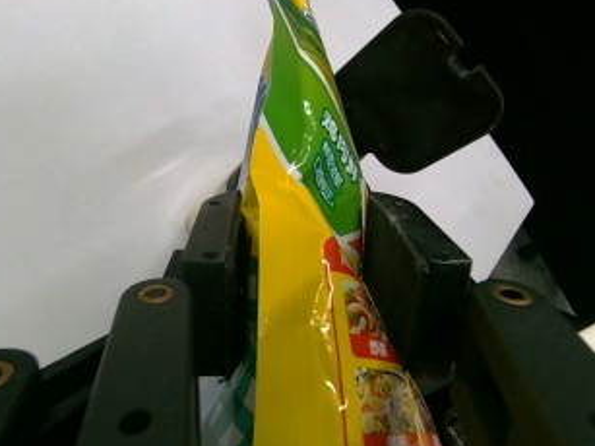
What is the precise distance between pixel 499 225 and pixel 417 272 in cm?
42.8

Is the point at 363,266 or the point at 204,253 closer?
the point at 204,253

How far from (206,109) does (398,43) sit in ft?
0.49

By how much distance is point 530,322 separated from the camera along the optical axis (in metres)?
0.07

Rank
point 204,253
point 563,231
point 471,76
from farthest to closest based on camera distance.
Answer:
point 563,231
point 471,76
point 204,253

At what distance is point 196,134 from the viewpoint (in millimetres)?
295

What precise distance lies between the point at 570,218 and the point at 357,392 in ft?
4.73

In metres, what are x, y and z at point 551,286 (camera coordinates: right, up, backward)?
(0.889, -0.222, -1.549)

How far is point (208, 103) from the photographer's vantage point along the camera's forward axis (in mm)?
308

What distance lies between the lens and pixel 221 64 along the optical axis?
325mm

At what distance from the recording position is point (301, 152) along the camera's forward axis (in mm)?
94

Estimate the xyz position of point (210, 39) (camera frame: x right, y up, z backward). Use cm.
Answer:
(-6.9, 14.4, -32.5)

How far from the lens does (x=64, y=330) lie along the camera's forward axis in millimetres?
218

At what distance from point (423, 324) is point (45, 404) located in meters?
0.07

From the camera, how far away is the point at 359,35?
425 millimetres

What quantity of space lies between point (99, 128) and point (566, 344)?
0.27m

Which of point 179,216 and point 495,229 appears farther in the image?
point 495,229

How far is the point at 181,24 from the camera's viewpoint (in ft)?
1.03

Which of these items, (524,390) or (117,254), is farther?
(117,254)

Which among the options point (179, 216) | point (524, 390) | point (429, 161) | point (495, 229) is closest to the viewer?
point (524, 390)

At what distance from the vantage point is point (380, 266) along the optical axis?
93mm

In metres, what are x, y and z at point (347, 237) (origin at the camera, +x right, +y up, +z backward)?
(0.011, -0.003, -0.098)

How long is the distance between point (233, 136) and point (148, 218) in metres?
0.09
